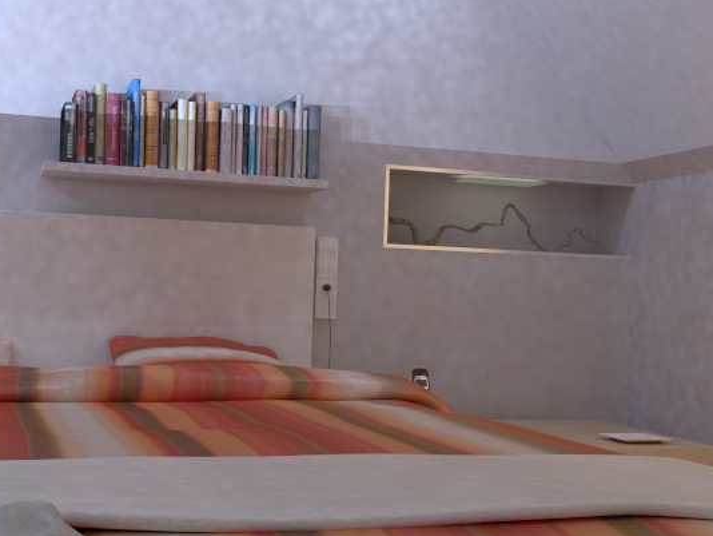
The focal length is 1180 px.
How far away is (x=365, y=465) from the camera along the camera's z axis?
168 cm

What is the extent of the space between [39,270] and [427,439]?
204 cm

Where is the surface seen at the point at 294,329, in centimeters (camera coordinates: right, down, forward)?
(-21, 21, 407)

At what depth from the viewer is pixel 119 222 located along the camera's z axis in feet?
12.8

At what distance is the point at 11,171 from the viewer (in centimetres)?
391

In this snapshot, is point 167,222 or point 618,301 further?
point 618,301

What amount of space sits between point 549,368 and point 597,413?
0.28m

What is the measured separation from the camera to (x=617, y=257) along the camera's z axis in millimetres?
4577

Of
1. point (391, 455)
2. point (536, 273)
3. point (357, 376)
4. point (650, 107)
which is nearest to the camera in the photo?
point (391, 455)

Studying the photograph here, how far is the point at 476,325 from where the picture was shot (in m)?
4.39

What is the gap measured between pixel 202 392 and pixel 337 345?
1.33 m

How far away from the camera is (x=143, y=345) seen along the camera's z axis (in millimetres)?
3816

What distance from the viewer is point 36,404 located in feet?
8.99

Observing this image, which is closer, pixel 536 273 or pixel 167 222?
pixel 167 222

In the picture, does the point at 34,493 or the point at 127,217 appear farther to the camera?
the point at 127,217

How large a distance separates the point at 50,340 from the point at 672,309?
220 centimetres

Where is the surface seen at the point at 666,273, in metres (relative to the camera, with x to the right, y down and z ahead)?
(1.15, 0.02, 4.35)

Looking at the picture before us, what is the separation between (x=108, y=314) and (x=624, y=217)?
2054mm

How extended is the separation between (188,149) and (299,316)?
68 centimetres

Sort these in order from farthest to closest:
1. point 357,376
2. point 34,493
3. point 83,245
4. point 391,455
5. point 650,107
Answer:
point 650,107 → point 83,245 → point 357,376 → point 391,455 → point 34,493

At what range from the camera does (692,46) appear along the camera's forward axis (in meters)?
3.71

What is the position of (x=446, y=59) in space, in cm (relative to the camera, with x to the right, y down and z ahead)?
(33, -76, 437)

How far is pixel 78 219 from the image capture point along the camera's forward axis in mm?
3865
